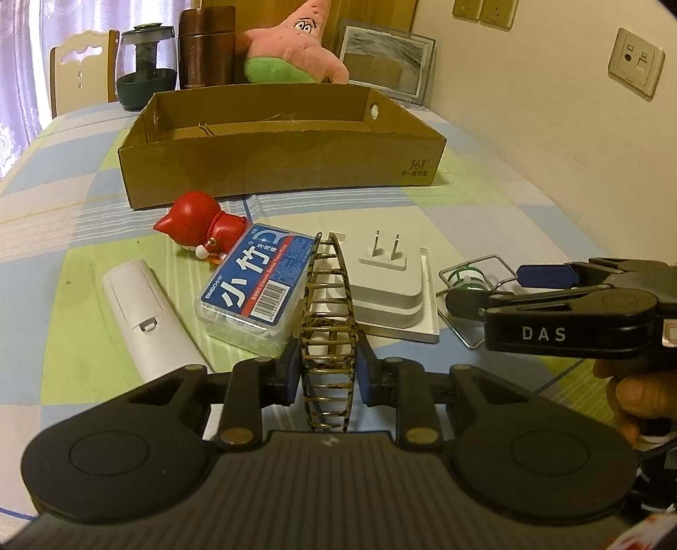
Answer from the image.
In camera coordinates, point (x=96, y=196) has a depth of 26.4 cm.
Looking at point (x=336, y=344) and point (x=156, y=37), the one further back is point (x=156, y=37).
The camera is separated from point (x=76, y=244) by 21.3 cm.
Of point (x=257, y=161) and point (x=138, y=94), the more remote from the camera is point (x=138, y=94).
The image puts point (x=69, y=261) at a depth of 19.9 cm.
